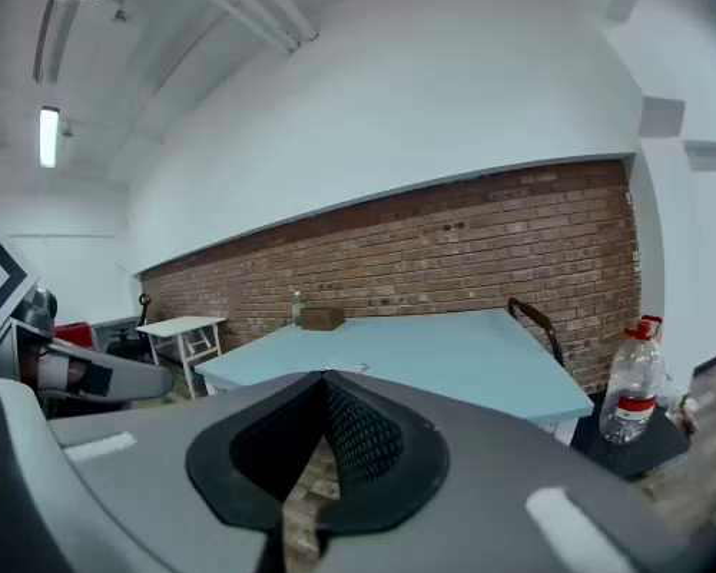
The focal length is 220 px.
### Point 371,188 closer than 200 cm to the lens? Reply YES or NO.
YES

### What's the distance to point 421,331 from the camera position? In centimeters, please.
91.1 cm

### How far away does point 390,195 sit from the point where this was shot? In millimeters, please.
1138 mm

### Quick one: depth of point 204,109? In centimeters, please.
144.3 cm

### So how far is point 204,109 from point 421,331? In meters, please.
2.742 m

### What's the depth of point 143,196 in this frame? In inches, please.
82.9 in

